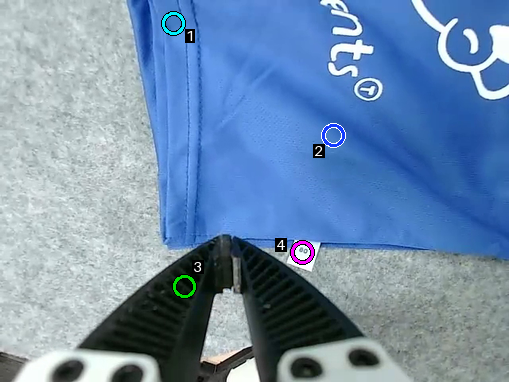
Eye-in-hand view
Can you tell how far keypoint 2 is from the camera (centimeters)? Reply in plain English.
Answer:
Seen from the camera, keypoint 2 lies at a depth of 18.4 cm.
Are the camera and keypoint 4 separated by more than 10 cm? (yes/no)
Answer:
yes
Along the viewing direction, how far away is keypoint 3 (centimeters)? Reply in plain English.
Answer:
From the lens, keypoint 3 is about 10.1 cm away.
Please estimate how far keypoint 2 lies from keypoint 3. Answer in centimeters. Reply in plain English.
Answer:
The 3D distance between keypoint 2 and keypoint 3 comes to 11.7 cm.
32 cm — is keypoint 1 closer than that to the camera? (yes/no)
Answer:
yes
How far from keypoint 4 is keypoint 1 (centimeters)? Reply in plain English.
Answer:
Measured in 3D, the distance from keypoint 1 to keypoint 4 is 13.8 cm.
